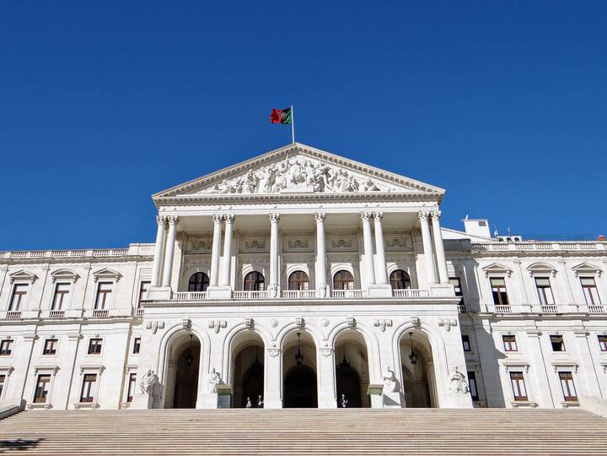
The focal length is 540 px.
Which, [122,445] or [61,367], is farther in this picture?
[61,367]

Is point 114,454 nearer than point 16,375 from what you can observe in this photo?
Yes

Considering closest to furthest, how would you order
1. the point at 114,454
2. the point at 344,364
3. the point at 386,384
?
1. the point at 114,454
2. the point at 386,384
3. the point at 344,364

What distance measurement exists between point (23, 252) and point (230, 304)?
21395 mm

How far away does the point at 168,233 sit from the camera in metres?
41.5

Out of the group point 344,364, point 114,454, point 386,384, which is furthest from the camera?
point 344,364

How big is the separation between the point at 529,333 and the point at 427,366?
9609mm

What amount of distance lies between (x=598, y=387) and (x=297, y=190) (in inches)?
1051

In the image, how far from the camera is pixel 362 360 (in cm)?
4069

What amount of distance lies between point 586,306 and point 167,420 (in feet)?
111

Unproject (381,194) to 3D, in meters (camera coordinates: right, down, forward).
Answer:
(5.98, -2.55, 41.44)

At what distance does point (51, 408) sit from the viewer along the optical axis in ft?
132

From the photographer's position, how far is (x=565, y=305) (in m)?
43.3

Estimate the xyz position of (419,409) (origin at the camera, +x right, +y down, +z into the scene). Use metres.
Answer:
(6.16, 9.65, 28.69)

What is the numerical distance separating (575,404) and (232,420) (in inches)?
1056

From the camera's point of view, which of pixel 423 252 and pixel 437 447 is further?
pixel 423 252

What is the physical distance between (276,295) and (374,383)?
355 inches

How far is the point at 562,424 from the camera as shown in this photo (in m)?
25.5

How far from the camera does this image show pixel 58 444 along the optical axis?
74.3 ft

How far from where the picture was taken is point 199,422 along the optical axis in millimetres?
26031

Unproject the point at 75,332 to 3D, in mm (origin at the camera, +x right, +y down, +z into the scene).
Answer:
(-18111, 8269, 42906)

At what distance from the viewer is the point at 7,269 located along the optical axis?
46062 mm

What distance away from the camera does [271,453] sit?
2145cm
